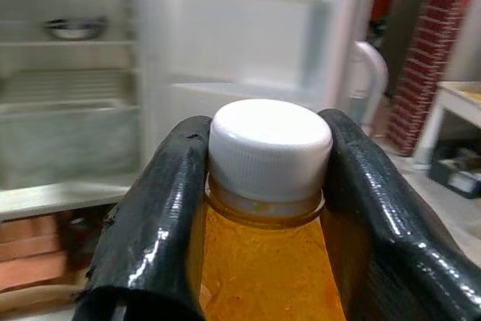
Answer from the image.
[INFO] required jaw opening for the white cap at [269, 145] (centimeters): 2.6
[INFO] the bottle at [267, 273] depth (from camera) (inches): 3.4
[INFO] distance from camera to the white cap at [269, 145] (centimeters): 7.3
